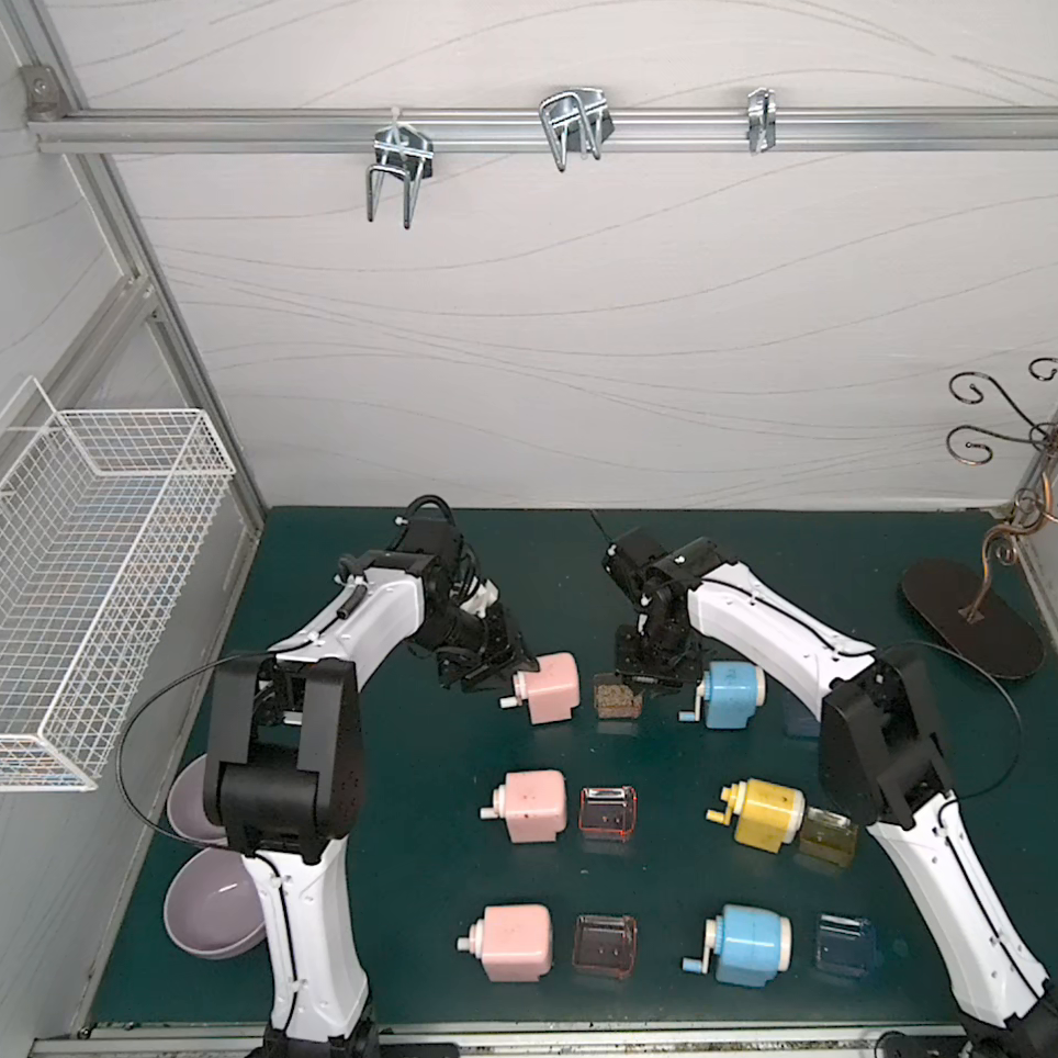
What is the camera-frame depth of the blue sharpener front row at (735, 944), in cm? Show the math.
Physical size ≈ 7.9 cm
Opposite edges: (735, 902), (735, 987)
Apparent size = 987 - 902 = 85 px
Focal length ≈ 800 px
Distance = focal length * physical size / apparent size = 800 * 7.9 / 85 = 74.4 cm
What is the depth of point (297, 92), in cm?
82.1
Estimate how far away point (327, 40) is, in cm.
78.4
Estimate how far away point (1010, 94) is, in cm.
82.3
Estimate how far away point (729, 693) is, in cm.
94.5
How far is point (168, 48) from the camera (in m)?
0.791
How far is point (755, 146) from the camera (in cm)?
80.1
